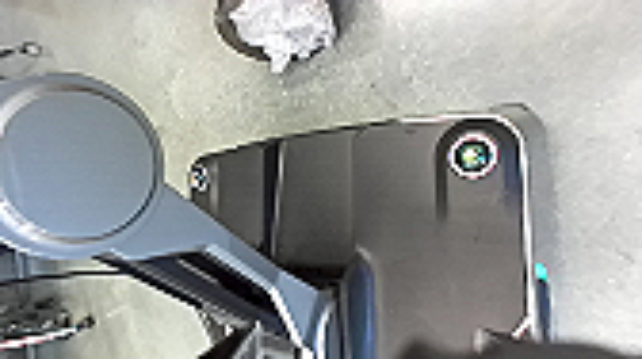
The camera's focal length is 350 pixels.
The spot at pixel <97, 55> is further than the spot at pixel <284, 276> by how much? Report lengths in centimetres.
100.6
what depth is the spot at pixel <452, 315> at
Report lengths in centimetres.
43.4
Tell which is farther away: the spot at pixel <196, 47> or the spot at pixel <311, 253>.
spot at pixel <196, 47>
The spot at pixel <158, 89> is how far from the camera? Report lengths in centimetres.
123.5
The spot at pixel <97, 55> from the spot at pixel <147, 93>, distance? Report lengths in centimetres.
39.7
